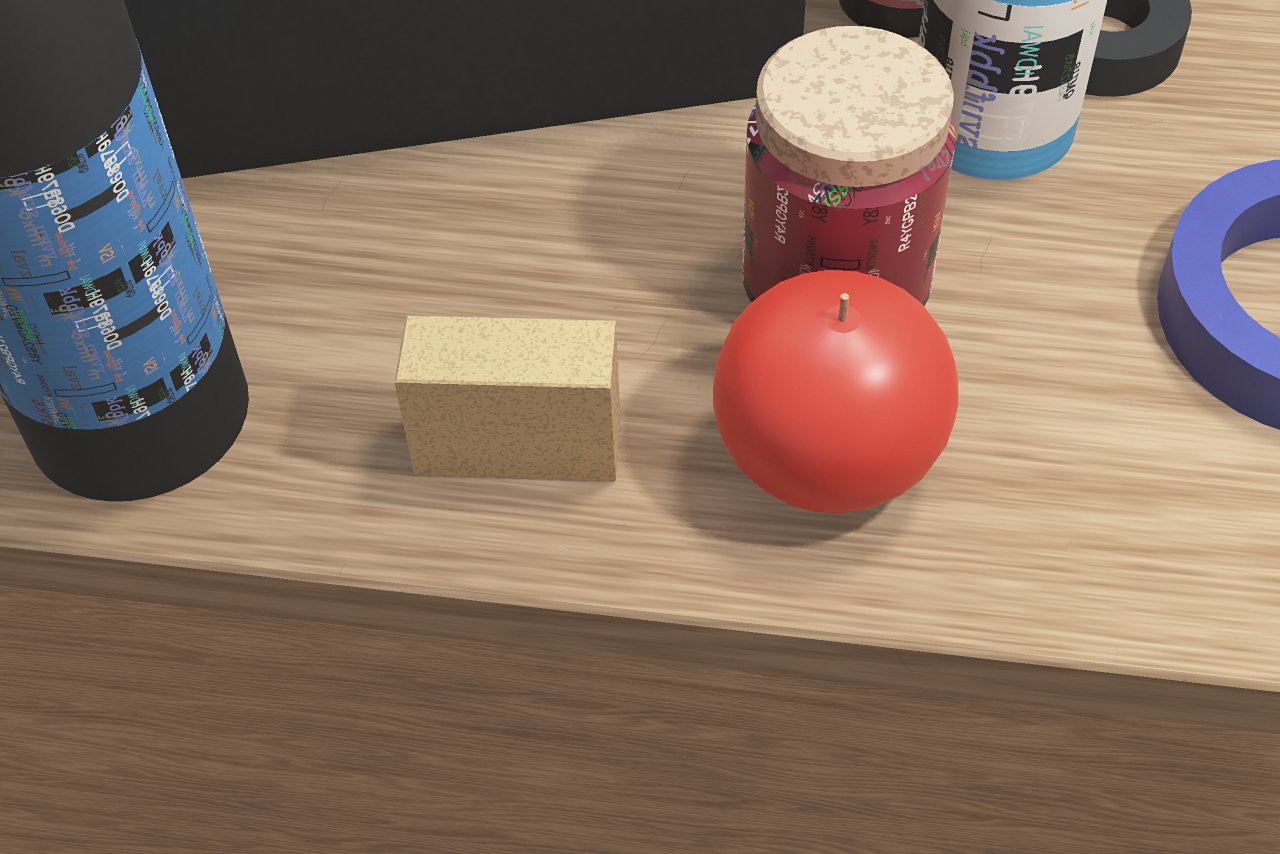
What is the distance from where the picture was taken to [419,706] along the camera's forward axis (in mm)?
1449

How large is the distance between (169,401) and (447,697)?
919 mm

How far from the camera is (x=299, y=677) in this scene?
1.467m

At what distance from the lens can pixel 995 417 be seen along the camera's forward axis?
1.979ft

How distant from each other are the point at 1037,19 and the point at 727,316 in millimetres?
147

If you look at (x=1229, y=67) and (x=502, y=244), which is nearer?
(x=502, y=244)

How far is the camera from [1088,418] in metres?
0.602

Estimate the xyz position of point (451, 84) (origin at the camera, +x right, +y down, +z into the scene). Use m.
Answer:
(-0.071, -0.128, 0.667)

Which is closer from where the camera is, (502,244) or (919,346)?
(919,346)

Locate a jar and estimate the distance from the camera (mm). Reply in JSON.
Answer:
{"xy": [847, 161], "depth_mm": 549}

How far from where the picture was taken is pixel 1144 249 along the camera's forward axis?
2.123 feet

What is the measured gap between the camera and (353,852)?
1374mm

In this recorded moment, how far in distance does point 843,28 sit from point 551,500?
0.182 m

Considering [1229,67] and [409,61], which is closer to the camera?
[409,61]

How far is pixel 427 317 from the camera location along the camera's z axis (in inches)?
22.36

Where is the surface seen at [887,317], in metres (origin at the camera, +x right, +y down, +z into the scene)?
(0.075, -0.033, 0.540)

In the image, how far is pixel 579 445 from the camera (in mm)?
575

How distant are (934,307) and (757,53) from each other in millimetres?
126
